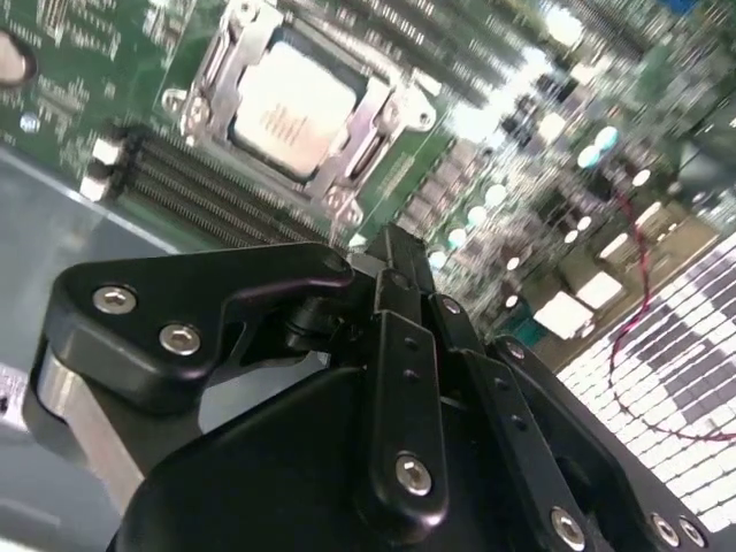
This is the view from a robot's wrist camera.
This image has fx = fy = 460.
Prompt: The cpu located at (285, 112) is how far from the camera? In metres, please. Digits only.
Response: 0.192

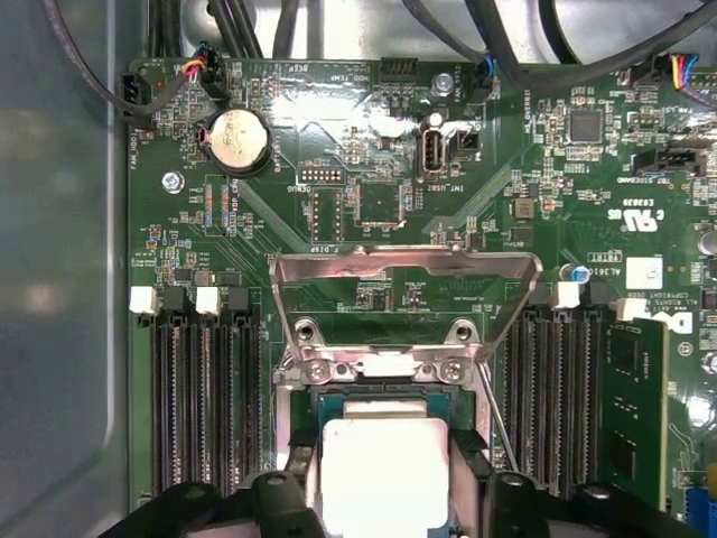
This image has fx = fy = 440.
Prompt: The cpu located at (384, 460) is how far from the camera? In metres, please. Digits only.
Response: 0.141

